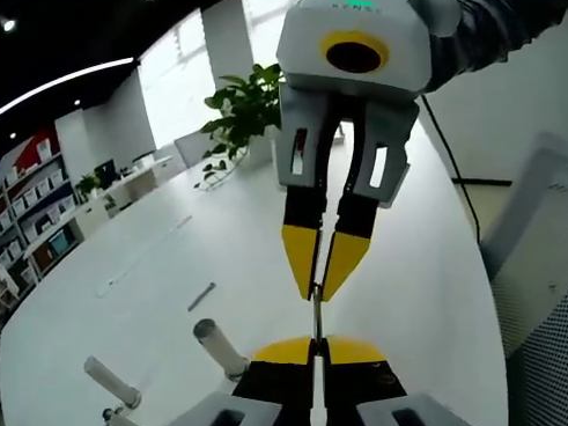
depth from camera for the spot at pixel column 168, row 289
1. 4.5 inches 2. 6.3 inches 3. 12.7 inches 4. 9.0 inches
3.
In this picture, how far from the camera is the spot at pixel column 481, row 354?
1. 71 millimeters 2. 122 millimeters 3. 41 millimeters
2.
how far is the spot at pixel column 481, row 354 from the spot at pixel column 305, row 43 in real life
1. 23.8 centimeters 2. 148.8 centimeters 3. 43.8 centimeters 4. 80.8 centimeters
1.
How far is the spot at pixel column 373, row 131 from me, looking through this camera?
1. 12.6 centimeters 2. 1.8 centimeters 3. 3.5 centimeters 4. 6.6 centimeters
1.
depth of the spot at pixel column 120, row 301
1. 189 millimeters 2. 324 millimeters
2.
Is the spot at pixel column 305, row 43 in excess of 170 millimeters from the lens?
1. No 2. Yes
1.
